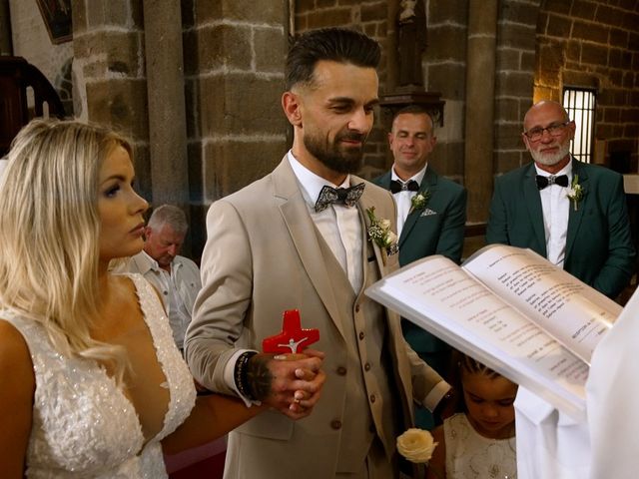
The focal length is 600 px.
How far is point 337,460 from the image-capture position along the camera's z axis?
162 centimetres

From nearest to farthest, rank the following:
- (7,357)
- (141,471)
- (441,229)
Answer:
(7,357) < (141,471) < (441,229)

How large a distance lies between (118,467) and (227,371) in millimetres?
320

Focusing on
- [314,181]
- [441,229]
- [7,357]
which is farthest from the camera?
[441,229]

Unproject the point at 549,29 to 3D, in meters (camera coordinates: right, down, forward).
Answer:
(3.49, -3.18, 9.05)

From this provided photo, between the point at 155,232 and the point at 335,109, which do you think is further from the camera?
the point at 155,232

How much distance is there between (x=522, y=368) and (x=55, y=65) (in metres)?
8.10

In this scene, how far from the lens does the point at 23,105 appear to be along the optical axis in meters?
5.29

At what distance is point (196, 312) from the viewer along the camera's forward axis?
163cm

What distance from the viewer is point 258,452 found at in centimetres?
166

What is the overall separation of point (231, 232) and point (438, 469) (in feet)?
3.47

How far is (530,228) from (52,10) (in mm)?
6421

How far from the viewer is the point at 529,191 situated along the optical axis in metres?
3.47

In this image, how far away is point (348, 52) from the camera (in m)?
1.64

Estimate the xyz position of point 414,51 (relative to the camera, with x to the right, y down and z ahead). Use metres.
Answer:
(1.08, -2.13, 6.75)

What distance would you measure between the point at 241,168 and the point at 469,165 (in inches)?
159

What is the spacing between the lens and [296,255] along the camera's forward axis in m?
1.63

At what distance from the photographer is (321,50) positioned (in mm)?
1646

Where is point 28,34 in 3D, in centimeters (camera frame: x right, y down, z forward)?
(-395, -279, 812)

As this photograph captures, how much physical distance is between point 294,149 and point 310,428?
2.61ft

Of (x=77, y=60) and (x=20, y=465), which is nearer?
(x=20, y=465)

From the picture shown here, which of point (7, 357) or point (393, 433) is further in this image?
point (393, 433)

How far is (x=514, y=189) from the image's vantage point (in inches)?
139
